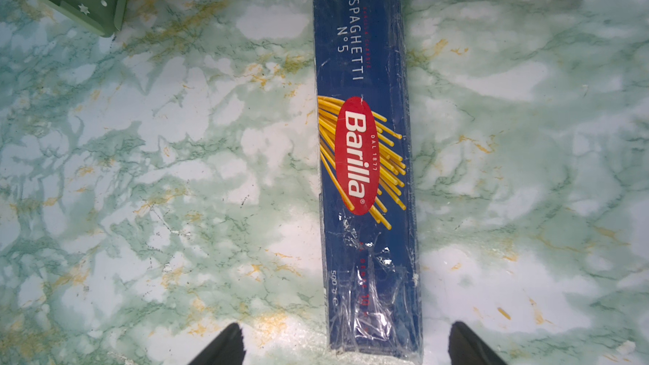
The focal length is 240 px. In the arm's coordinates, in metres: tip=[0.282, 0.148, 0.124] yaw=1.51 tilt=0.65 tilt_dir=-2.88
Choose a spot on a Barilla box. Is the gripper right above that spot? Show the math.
Barilla box: pixel (366, 230)
Spot straight below the gripper: (367, 291)
Error right in the picture ≈ 0.000 m
Error up in the picture ≈ 0.039 m
Picture right, in the arm's axes = (cos(yaw), sin(yaw)) = (cos(1.51), sin(1.51)) = (0.061, 0.998)
Picture up, in the arm's axes = (-sin(yaw), cos(yaw)) = (-0.998, 0.061)
Move = error right × picture right + error up × picture up = 0.000 × (0.061, 0.998) + 0.039 × (-0.998, 0.061) = (-0.039, 0.002) m
Goal = tip + move = (0.282, 0.148) + (-0.039, 0.002) = (0.243, 0.150) m
Distance to move = √((-0.039)² + 0.002²) = 0.039 m
Lined up (within 0.02 m)? 0.039 ≥ 0.02, so no
